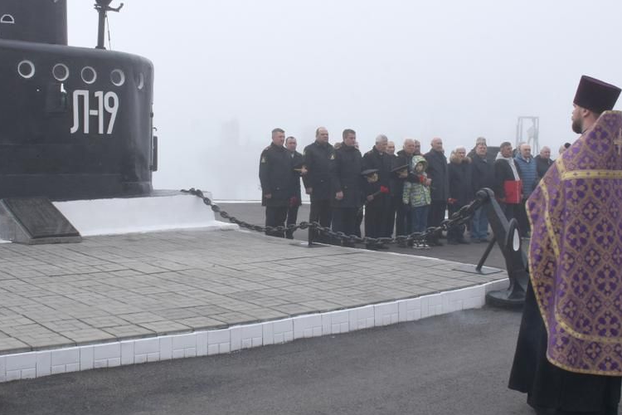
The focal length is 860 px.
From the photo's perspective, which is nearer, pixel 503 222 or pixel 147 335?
pixel 147 335

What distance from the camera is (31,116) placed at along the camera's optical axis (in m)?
9.57

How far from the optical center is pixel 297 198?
1183cm

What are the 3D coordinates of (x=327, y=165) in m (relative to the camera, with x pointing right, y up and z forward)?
(0.21, 0.55, 11.29)

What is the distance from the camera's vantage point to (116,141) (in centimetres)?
1038

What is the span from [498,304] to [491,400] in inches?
106

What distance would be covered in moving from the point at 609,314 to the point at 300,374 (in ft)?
5.72

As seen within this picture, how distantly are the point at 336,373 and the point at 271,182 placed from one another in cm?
662

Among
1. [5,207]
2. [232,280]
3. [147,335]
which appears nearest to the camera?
[147,335]

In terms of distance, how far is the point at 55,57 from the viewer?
9.72m

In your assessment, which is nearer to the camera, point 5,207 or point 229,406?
point 229,406

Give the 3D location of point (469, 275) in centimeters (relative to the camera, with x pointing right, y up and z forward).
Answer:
(145, -62, 810)

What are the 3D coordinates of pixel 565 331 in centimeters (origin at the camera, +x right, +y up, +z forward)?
(125, -61, 439)

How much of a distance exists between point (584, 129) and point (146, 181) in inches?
291

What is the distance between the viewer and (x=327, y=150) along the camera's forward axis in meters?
11.4

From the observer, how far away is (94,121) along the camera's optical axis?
1011cm

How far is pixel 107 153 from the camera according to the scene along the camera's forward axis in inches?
406

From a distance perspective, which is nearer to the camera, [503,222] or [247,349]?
[247,349]

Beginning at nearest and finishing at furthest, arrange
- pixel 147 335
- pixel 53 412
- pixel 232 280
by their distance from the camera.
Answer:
pixel 53 412 → pixel 147 335 → pixel 232 280

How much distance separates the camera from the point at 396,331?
6.34m

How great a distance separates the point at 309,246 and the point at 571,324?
5646mm

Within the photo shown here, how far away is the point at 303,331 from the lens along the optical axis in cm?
599

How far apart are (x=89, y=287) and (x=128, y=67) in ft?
14.1
